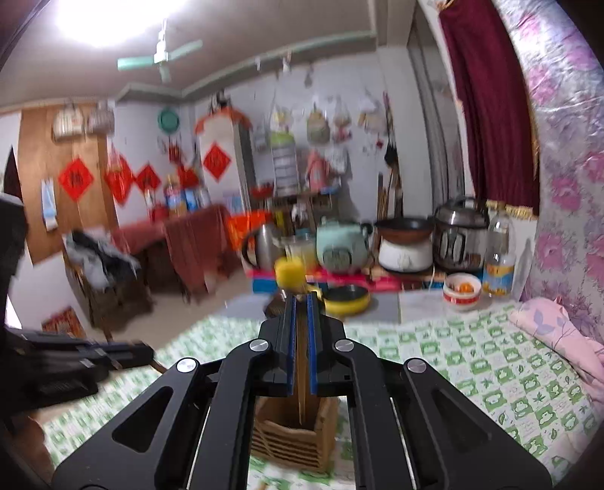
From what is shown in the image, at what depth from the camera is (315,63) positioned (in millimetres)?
2019

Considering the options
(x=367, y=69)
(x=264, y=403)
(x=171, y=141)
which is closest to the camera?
(x=264, y=403)

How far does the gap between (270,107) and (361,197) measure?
1458 millimetres

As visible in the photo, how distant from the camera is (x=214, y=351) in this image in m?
0.502

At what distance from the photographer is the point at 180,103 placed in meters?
2.413

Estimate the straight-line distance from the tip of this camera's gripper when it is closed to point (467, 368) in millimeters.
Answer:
424

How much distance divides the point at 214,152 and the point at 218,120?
0.383m

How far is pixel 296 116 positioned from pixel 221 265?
176.3 centimetres

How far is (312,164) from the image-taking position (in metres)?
2.054

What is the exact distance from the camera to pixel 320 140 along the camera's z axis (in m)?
2.257

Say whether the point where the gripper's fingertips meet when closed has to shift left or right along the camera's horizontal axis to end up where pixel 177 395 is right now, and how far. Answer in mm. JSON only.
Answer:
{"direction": "left", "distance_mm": 38}

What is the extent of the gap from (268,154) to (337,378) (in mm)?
2695

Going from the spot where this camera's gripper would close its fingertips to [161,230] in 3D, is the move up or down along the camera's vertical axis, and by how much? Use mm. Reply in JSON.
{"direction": "up", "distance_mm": 111}

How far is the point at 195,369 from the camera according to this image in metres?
0.062

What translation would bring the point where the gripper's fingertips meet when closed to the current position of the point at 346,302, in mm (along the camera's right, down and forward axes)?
(126, 138, 515)

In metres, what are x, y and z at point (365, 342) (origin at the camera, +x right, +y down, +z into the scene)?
(0.145, 0.234, 0.487)

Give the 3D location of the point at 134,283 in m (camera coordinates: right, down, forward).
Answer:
(-1.681, 0.426, 1.866)

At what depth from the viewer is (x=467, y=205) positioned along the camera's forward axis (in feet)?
2.565

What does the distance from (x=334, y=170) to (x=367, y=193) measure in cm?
42.9

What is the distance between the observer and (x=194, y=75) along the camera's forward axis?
1.833 metres

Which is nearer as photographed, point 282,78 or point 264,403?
point 264,403

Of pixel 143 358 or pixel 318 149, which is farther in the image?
pixel 318 149

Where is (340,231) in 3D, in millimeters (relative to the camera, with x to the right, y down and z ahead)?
(150, -37, 915)

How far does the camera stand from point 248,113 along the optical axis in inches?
95.57

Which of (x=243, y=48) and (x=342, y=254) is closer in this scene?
(x=342, y=254)

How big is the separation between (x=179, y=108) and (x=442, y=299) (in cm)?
351.6

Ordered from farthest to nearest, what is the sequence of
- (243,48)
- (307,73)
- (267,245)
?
1. (307,73)
2. (243,48)
3. (267,245)
